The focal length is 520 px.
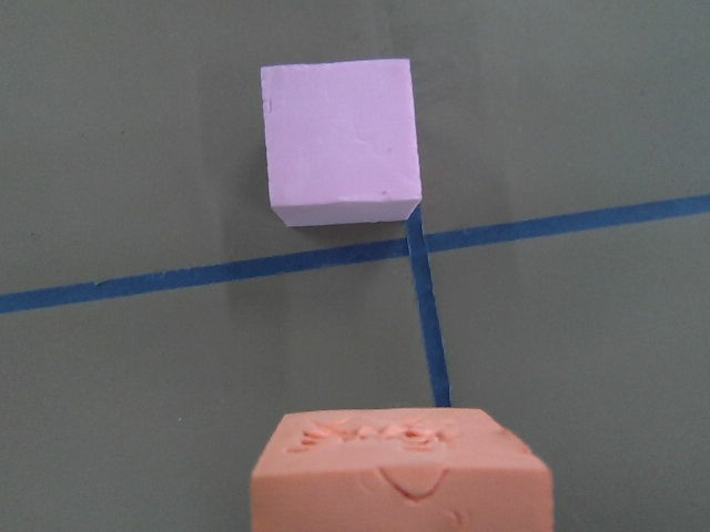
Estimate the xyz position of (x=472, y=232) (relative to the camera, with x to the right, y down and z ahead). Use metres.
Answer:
(0.061, -0.019, 0.270)

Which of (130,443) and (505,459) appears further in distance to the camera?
(130,443)

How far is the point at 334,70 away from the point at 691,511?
0.281 m

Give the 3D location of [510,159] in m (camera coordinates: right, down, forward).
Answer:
(0.082, -0.058, 0.273)

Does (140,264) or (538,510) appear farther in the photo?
(140,264)

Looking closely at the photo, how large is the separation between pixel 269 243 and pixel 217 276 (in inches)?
1.23

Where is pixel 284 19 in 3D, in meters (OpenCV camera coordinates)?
(-0.038, -0.133, 0.275)

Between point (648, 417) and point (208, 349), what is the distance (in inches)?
9.03

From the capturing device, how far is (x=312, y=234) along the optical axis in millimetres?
268

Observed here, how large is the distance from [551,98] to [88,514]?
12.67 inches

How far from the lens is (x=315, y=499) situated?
0.116 m

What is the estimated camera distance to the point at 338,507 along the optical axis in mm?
115

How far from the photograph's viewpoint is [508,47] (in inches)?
10.88

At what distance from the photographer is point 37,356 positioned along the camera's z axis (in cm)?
26.2

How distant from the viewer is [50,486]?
0.848ft

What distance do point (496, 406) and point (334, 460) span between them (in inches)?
6.44

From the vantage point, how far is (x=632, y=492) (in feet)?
0.865

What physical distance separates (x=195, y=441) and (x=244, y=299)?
75 mm

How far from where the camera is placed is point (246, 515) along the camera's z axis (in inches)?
10.20

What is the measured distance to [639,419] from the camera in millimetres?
266
